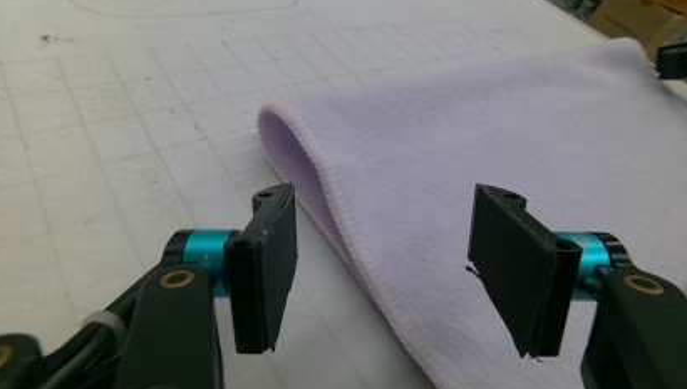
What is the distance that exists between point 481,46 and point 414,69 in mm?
94

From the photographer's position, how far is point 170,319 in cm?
5.6

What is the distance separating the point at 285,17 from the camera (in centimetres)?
24.5

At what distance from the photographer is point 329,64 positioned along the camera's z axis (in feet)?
0.718

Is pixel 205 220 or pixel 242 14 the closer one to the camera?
pixel 205 220

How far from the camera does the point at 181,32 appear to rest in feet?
0.666

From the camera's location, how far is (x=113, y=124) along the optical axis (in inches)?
5.85

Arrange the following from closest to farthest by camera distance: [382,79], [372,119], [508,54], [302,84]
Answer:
[372,119] → [302,84] → [382,79] → [508,54]

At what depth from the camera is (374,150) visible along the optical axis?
0.168 meters

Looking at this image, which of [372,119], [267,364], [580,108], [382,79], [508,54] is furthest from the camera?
[508,54]

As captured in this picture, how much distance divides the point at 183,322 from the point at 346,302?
75 millimetres

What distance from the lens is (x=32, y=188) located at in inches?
4.83

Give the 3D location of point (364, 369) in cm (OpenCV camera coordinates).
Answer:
(0.6, 5.4, 11.1)

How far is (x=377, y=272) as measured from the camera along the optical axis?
124 millimetres

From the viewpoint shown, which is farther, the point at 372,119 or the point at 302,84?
the point at 302,84

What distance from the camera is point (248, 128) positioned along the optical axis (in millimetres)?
167

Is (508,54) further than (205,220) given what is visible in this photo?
Yes

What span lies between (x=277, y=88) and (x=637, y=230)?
204mm

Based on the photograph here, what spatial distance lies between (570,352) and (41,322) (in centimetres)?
15.6

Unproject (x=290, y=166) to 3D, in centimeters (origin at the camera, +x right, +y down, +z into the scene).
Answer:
(-2.1, -1.1, 14.5)

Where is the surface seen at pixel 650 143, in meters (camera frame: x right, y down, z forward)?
(0.218, -0.036, 0.252)

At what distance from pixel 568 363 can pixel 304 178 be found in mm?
106
